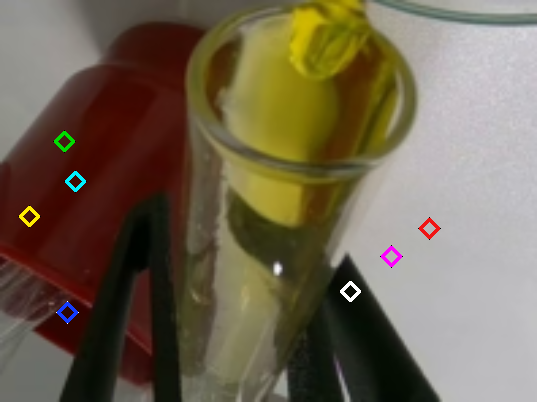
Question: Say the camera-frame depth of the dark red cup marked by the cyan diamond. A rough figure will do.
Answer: About 16 cm

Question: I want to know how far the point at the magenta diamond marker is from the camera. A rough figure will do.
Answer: About 25 cm

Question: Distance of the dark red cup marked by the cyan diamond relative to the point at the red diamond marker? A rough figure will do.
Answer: About 12 cm

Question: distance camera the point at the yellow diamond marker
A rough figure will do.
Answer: About 15 cm

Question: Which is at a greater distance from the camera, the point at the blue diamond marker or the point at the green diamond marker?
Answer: The point at the blue diamond marker

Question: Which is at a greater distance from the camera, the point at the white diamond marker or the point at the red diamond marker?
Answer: The point at the red diamond marker

